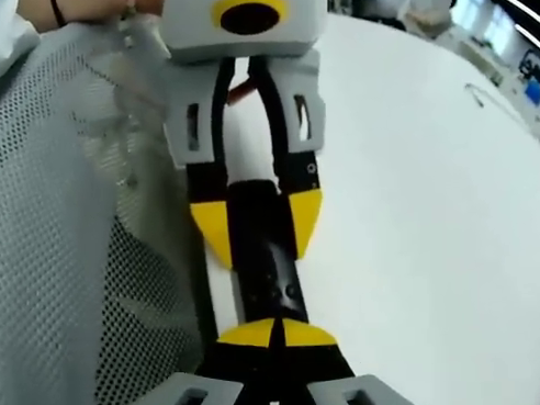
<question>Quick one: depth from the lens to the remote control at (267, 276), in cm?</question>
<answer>13.5 cm</answer>
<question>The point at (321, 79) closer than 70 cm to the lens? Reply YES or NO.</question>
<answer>YES</answer>
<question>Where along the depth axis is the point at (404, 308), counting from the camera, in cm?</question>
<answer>14.2 cm</answer>
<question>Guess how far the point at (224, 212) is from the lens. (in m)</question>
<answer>0.129 m</answer>
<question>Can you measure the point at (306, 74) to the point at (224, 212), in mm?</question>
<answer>91 mm</answer>
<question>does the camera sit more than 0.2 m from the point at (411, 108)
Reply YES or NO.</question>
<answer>YES</answer>
